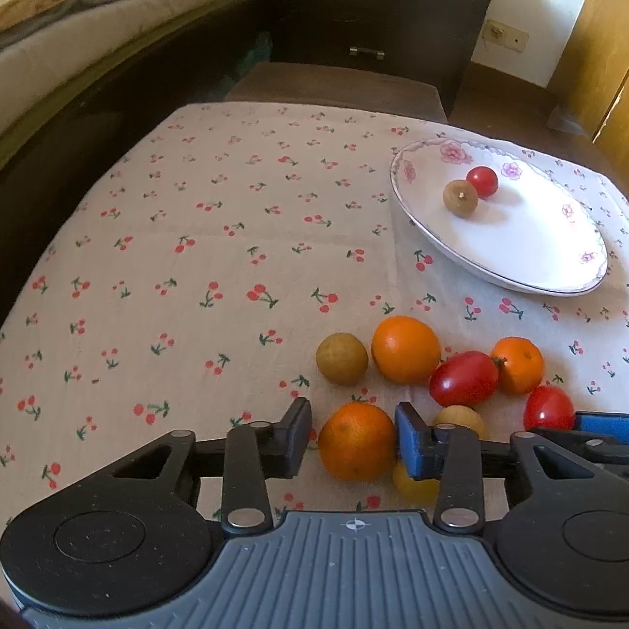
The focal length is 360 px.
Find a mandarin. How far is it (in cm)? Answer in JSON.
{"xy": [356, 441], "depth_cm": 13.5}
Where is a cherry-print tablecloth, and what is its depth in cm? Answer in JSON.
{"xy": [187, 271], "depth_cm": 20.6}
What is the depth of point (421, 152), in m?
0.28
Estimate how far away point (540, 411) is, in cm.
16.9
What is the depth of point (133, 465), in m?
0.07
